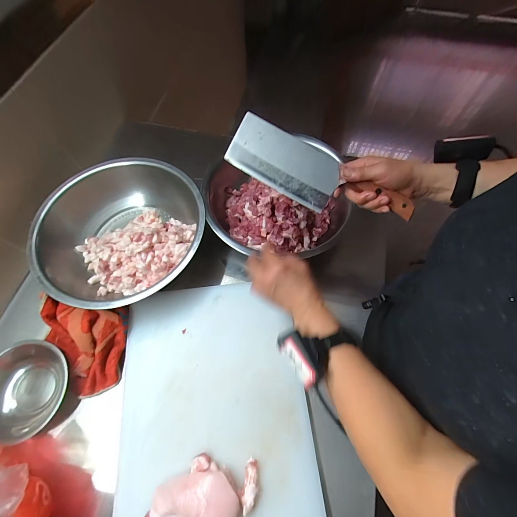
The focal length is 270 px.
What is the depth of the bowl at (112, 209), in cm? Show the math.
Endpoints: (28, 231), (204, 231)
Actual size ≈ 38.3 cm
Apparent size = 204 - 28 = 176 px
Distance from the camera = focal length · actual size / apparent size = 270 · 38.3 / 176 = 58.8 cm
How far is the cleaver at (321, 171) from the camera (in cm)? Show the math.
Endpoints: (238, 126), (409, 219)
Actual size ≈ 31.0 cm
Apparent size = √((409 - 238)² + (219 - 126)²) = 195 px
Distance from the camera = focal length · actual size / apparent size = 270 · 31.0 / 195 = 42.9 cm
